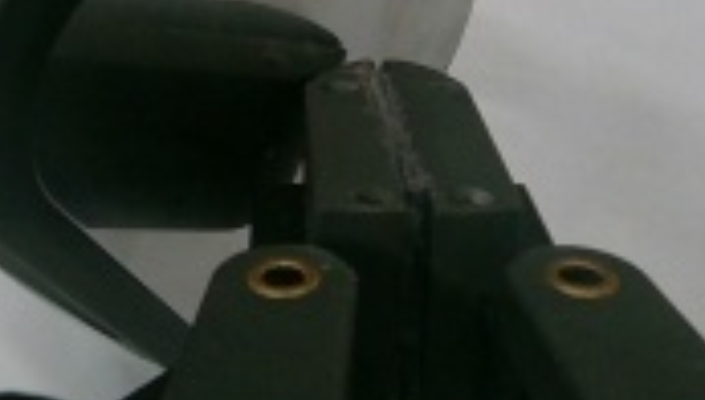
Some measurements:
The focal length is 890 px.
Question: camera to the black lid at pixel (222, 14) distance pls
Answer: I'd say 11.8 centimeters.

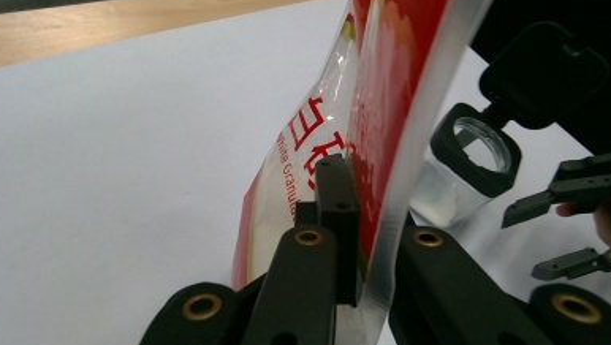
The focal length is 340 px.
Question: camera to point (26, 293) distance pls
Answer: I'd say 19.5 centimeters.

